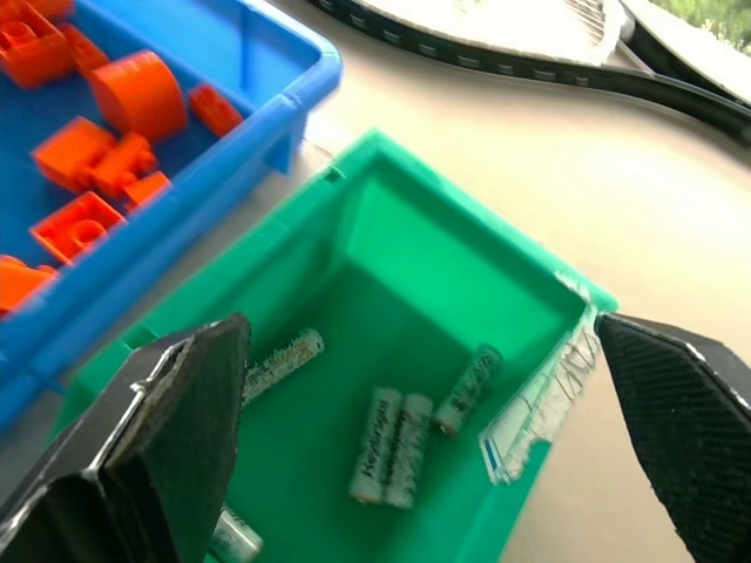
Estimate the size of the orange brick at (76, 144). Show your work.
Physical size ≈ 3.3 cm
Edge pixels: (52, 181), (91, 122)
Apparent size = √((91 − 52)² + (181 − 122)²) = 71 px
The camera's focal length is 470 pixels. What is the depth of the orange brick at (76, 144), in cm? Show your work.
Depth = focal length × physical size ÷ apparent size = 470 × 3.3 ÷ 71 = 21.8 cm
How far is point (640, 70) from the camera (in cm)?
35.6
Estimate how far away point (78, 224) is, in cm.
19.4
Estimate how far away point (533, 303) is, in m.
0.182
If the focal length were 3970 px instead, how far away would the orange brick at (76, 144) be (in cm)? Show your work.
Depth = focal length × physical size ÷ apparent size = 3970 × 3.3 ÷ 71 = 184.5 cm
